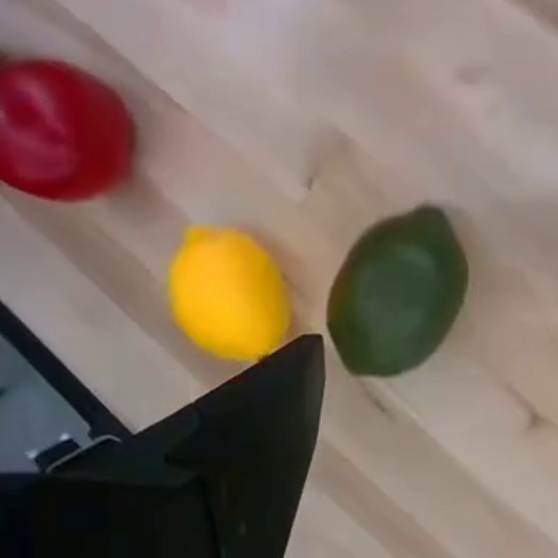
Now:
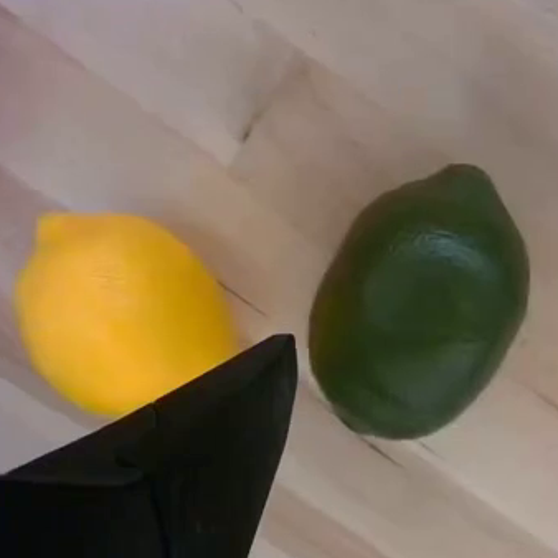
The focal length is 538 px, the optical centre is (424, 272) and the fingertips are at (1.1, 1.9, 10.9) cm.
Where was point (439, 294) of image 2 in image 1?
[405, 282]
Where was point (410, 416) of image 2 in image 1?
[385, 357]
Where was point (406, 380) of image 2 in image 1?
[382, 333]
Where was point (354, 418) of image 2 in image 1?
[351, 359]
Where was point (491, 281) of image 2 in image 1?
[437, 275]
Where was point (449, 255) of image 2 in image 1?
[413, 258]
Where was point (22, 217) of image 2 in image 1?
[176, 228]
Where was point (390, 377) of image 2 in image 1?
[372, 332]
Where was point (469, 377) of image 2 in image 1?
[422, 332]
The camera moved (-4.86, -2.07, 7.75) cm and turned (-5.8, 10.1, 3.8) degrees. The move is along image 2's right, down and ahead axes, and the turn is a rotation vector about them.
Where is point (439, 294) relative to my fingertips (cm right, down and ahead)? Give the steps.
Match in image 1: (405, 282)
Lens distortion: small
Corrected for the turn = (405, 282) rotated by (5.8, -10.1, -3.8) degrees = (307, 231)
Disparity in x = 307 - 439 = -132 px
Pixels from centre = 307 - 424 = -117 px
Depth = (focal length * move right - pixels from centre * move ahead) / disparity = (538 * (-4.86) - (-117) * 7.75) / (-132) = (-2614.68 - (-906.75)) / (-132) = -1707.93 / (-132) = 12.9 cm
Right of the camera = (x - centre x) * depth / focal length = (439 - 424) * 12.9 / 538 = 0.4 cm
Down from the camera = (y - centre y) * depth / focal length = (294 - 272) * 12.9 / 538 = 0.5 cm
From the fingertips = (right, down, depth) - fingertips = (0.4, 0.5, 12.9) - (1.1, 1.9, 10.9) = (-0.7, -1.4, 2.0) cm
If I closed now, would that point be between the fingertips? no
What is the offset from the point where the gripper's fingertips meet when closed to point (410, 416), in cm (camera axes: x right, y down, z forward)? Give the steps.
Match in image 1: (385, 357)
Lens distortion: small
Corrected for the turn = (385, 357) rotated by (5.8, -10.1, -3.8) degrees = (292, 309)
Disparity in x = 292 - 410 = -118 px
Pixels from centre = 292 - 424 = -132 px
Depth = (focal length * move right - pixels from centre * move ahead) / disparity = (538 * (-4.86) - (-132) * 7.75) / (-118) = (-2614.68 - (-1023)) / (-118) = -1591.68 / (-118) = 13.5 cm
Right of the camera = (x - centre x) * depth / focal length = (410 - 424) * 13.5 / 538 = -0.4 cm
Down from the camera = (y - centre y) * depth / focal length = (416 - 272) * 13.5 / 538 = 3.6 cm
From the fingertips = (right, down, depth) - fingertips = (-0.4, 3.6, 13.5) - (1.1, 1.9, 10.9) = (-1.5, 1.7, 2.6) cm
If I closed now, would that point be between the fingertips? no
